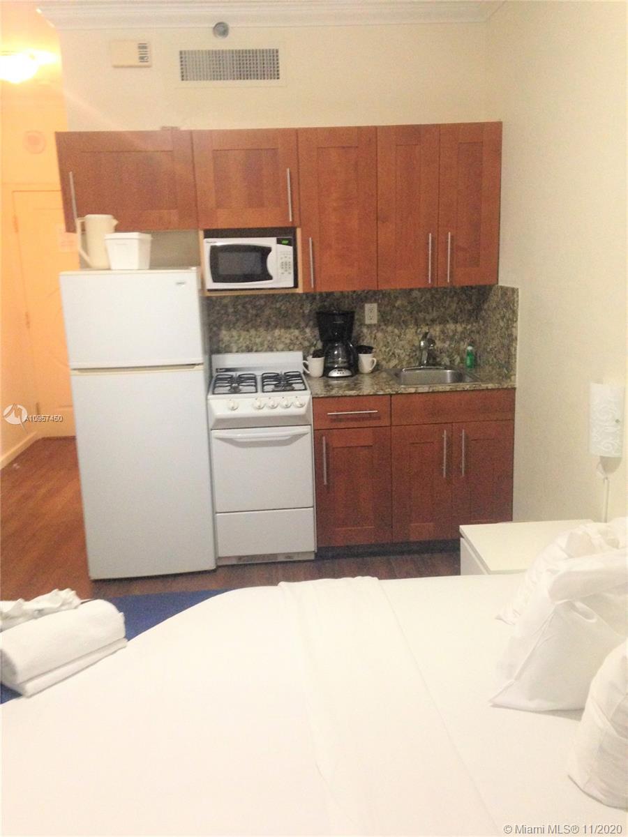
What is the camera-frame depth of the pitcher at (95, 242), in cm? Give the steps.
Opposite edges: (96, 214), (96, 270)
True span parallel to the image plane ≈ 25.8 cm
Apparent span = 270 - 214 = 56 px
Focal length ≈ 800 px
Depth = focal length · true span / apparent span = 800 · 25.8 / 56 = 368.6 cm
